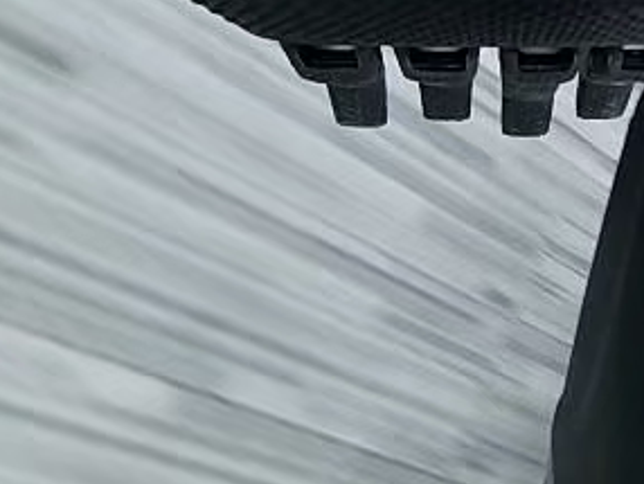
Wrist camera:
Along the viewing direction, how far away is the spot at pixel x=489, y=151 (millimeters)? 670 millimeters.
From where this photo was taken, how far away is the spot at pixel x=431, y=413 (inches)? 25.8 inches.
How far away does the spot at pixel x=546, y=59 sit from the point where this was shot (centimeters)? 10.6 centimeters.
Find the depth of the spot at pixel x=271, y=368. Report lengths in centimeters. 60.8 centimeters.
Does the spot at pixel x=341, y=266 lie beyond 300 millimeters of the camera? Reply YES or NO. YES.
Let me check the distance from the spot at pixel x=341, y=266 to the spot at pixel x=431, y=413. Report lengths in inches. 6.8 inches.
